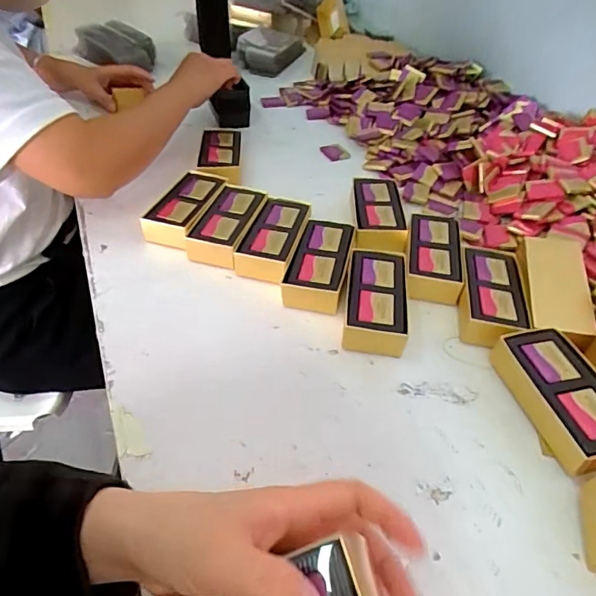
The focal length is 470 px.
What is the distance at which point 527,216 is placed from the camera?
1.815 feet

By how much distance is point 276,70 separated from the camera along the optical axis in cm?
101.8

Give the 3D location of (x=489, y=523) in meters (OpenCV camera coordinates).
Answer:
(0.131, 0.154, 0.323)

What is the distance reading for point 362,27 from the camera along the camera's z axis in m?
1.217

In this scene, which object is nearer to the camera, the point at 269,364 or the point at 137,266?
the point at 269,364

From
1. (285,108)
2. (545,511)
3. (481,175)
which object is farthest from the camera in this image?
(285,108)

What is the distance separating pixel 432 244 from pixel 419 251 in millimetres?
20

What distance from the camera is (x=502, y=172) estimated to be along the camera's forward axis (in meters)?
0.631

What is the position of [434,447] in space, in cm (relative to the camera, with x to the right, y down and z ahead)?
(10.6, 11.6, 36.6)

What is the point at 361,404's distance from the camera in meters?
0.393

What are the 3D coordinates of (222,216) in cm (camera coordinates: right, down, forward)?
(-8.6, -9.1, 53.2)

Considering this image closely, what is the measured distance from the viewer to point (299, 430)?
37.1 centimetres

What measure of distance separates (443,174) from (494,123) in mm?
172

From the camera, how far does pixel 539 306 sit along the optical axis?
0.445 meters

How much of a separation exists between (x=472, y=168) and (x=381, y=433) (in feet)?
1.400

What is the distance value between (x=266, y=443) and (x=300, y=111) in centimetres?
65.4

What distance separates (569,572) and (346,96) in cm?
74.9

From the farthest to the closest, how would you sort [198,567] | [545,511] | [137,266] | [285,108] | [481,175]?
[285,108] > [481,175] > [137,266] > [545,511] > [198,567]

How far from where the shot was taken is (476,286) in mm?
458

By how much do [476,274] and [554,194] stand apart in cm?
19.5

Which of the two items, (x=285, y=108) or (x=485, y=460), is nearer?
(x=485, y=460)

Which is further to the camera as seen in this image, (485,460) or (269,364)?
(269,364)

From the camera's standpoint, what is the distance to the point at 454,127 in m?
0.743
